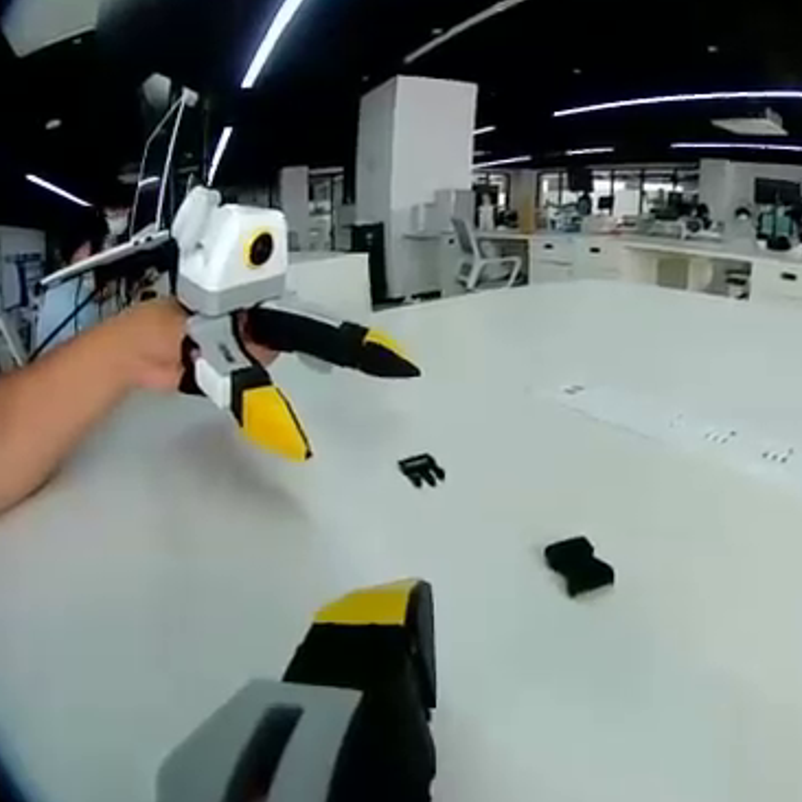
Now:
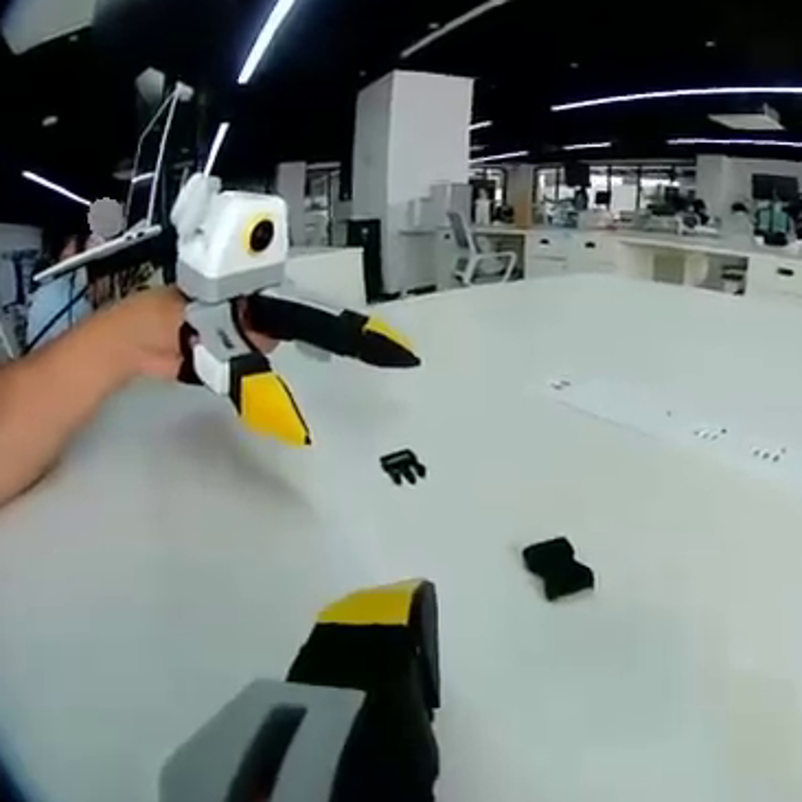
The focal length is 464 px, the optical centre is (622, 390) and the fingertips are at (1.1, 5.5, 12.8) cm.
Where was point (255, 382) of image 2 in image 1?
[256, 395]
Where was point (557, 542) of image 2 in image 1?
[577, 541]
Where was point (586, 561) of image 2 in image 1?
[605, 558]
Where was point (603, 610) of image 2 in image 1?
[620, 606]
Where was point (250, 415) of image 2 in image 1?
[252, 428]
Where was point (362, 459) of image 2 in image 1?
[372, 467]
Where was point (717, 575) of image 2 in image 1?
[728, 573]
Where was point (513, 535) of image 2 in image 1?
[533, 536]
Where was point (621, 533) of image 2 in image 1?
[634, 533]
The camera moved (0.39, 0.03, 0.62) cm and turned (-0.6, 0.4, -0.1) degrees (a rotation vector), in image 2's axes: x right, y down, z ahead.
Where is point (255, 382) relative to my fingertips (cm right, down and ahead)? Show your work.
Match in image 1: (256, 395)
Lens distortion: too large to triangulate
Depth by eye ≈ 17.9 cm
Right of the camera ≈ -18.5 cm
Down from the camera ≈ -0.4 cm
Offset = (right, down, depth) - fingertips = (-18.5, -0.4, 17.9) - (1.1, 5.5, 12.8) = (-19.6, -5.9, 5.1) cm
Between the fingers? no
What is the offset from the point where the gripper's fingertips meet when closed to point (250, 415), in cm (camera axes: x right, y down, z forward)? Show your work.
Match in image 1: (252, 428)
Lens distortion: too large to triangulate
Depth by eye ≈ 17.5 cm
Right of the camera ≈ -18.4 cm
Down from the camera ≈ 1.3 cm
Offset = (right, down, depth) - fingertips = (-18.4, 1.3, 17.5) - (1.1, 5.5, 12.8) = (-19.5, -4.2, 4.7) cm
Between the fingers? no
